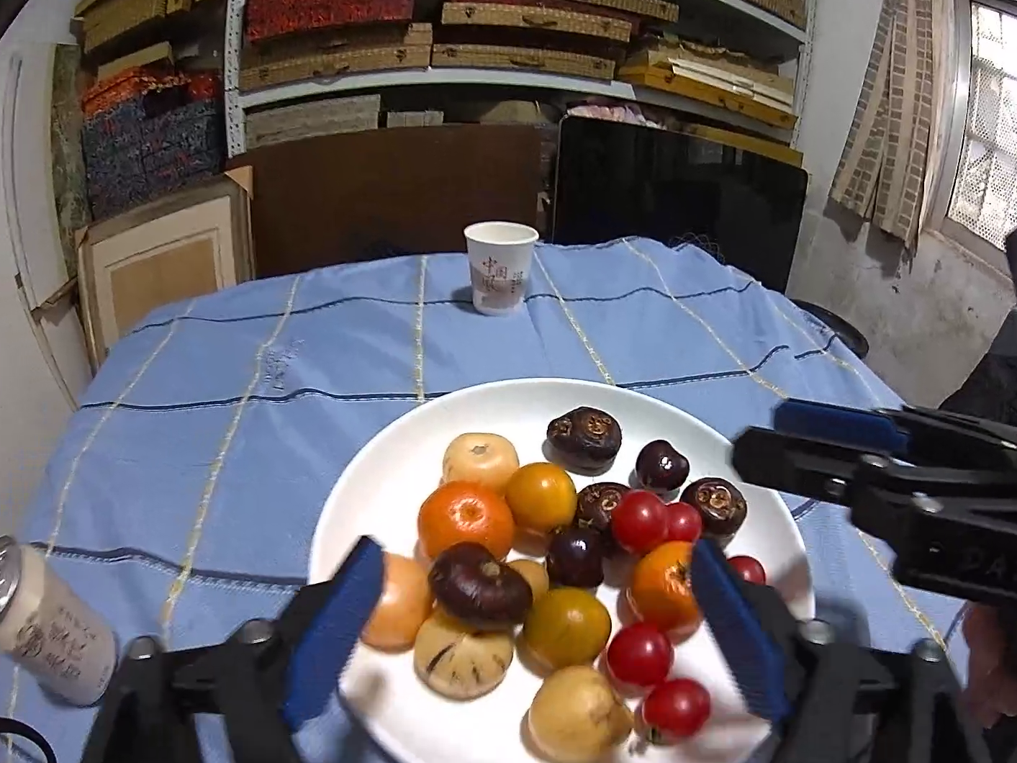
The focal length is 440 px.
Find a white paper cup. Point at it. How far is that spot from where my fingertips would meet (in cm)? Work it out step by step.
Where the fingertips would meet: pixel (534, 541), depth ≈ 13.1 cm
White paper cup: pixel (501, 266), depth ≈ 40.2 cm
Forward = object depth - fingertip depth = 40.2 - 13.1 = 27.1 cm
Right of the fingertips ≈ -3.2 cm
Down from the fingertips ≈ -18.7 cm
Straight-line distance = √(forward² + right² + down²) = √(27.1² + (-3.2)² + (-18.7)²) = 33.1 cm
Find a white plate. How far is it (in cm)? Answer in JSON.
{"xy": [370, 492], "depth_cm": 22.3}
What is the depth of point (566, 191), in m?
1.113
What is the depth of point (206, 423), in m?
0.284
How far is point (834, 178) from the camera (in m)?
1.150
